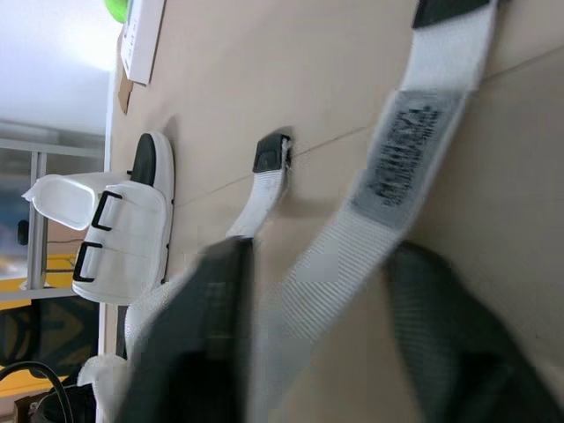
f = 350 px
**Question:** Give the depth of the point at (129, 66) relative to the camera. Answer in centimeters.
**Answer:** 39.6 centimeters.

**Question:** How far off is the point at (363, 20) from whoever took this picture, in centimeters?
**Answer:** 11.5 centimeters.

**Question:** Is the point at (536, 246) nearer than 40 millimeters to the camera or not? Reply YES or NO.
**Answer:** NO.

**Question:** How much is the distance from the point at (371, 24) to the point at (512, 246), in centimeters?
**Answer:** 8.0 centimeters.

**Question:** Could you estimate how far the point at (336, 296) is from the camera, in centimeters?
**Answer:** 8.8 centimeters.

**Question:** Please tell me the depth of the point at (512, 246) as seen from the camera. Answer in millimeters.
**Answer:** 79 millimeters.

